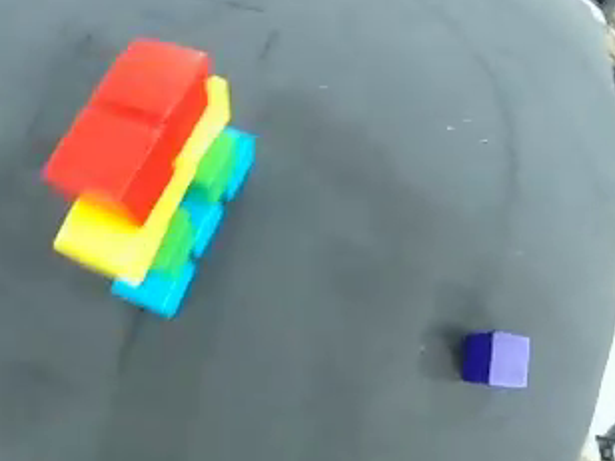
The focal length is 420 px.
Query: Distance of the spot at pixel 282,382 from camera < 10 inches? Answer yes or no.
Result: yes
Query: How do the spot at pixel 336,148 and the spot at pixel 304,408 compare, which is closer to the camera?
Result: The spot at pixel 304,408 is closer to the camera.
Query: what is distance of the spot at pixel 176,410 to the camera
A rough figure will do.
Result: Its depth is about 8 inches.
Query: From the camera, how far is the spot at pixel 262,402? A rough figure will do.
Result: 8 inches, roughly.
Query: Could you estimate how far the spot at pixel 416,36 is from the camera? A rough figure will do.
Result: It's about 13 inches away.
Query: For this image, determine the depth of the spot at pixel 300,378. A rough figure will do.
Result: About 9 inches.
